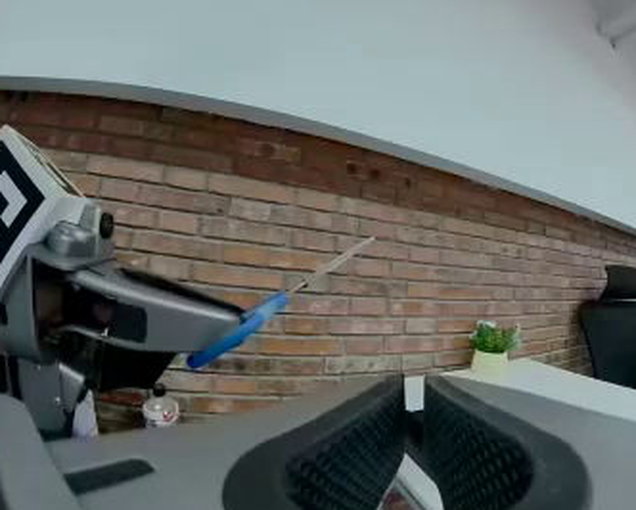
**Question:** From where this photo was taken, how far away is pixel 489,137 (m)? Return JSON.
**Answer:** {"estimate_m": 0.813}

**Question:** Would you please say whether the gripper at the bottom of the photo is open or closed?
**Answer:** Nearly closed

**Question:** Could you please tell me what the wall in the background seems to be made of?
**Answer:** The wall seems to be made of bricks.

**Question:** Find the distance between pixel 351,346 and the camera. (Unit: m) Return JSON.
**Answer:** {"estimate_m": 0.878}

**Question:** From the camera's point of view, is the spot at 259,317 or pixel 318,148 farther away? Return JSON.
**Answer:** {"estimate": "pixel 318,148"}

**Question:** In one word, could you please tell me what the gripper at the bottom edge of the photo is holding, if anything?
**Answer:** Nothing

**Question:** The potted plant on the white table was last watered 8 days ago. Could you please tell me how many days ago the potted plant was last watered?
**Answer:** The potted plant was last watered 8 days ago.

